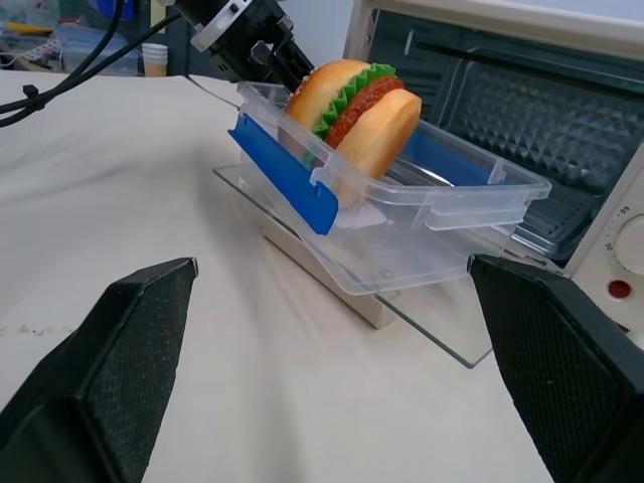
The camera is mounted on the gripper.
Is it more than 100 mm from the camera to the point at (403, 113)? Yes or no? Yes
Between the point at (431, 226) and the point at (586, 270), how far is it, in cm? 14 cm
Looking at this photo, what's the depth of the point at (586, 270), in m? 0.26 m
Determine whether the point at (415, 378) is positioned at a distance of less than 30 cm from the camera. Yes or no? Yes
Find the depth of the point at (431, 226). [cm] 20 cm
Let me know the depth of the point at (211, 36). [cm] 27 cm
